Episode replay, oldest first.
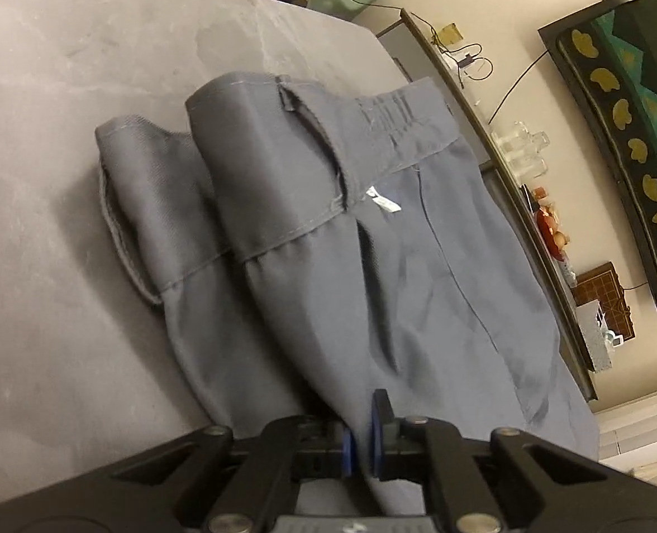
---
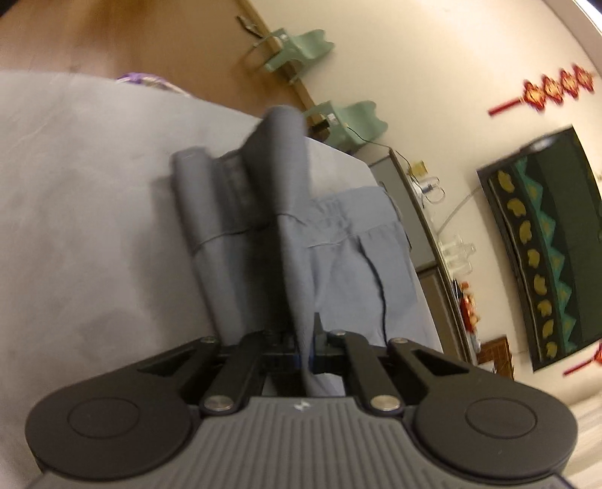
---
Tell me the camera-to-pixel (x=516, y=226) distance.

around 1.28m

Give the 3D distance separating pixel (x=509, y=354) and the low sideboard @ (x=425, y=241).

around 1.10m

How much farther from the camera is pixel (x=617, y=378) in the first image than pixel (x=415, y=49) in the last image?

0.45m

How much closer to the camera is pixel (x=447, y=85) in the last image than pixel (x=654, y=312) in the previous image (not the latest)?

0.25m

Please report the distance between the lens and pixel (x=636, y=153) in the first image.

around 1.36m

